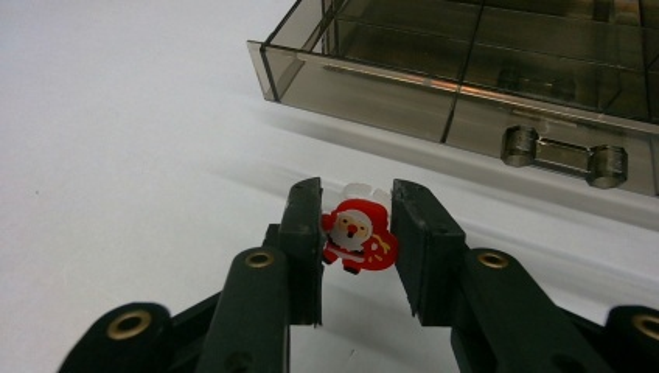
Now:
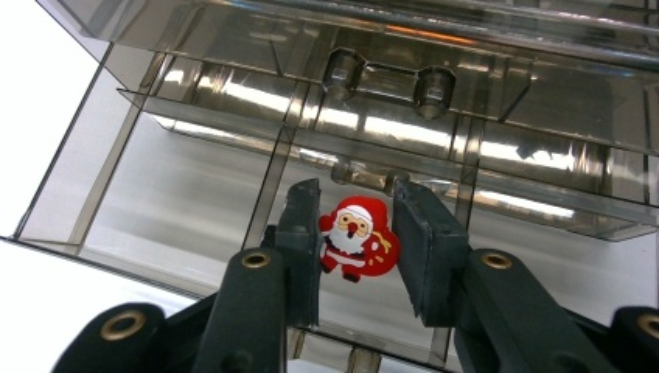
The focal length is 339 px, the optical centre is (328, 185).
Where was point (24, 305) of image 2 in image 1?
[188, 176]
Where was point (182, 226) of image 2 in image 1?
[341, 130]
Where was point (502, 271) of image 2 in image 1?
on the gripper
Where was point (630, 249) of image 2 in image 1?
out of view
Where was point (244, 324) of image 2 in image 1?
on the gripper
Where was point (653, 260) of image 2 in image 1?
out of view
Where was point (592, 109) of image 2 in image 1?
out of view
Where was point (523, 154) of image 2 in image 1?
out of view
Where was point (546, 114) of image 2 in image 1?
out of view
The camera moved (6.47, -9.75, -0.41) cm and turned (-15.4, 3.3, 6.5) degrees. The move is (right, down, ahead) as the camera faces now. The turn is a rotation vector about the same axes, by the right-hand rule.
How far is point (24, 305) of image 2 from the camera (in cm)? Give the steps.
Same point in image 1: (188, 176)
Lens distortion: small
With the camera's turn undone = (188, 176) rotated by (15.4, -3.3, -6.5) degrees = (153, 99)
Disparity in y = 99 - 305 = -206 px
Pixels from centre = 99 - 185 = -86 px
Depth = (focal length * move down - pixels from centre * move ahead) / disparity = (339 * (-9.75) - (-86) * (-0.41)) / (-206) = (-3305.25 - 35.26) / (-206) = -3340.51 / (-206) = 16.2 cm
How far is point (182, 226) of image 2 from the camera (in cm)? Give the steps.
Same point in image 1: (341, 130)
Lens distortion: small
With the camera's turn undone = (341, 130) rotated by (15.4, -3.3, -6.5) degrees = (309, 30)
Disparity in y = 30 - 226 = -196 px
Pixels from centre = 30 - 185 = -155 px
Depth = (focal length * move down - pixels from centre * move ahead) / disparity = (339 * (-9.75) - (-155) * (-0.41)) / (-196) = (-3305.25 - 63.55) / (-196) = -3368.8 / (-196) = 17.2 cm
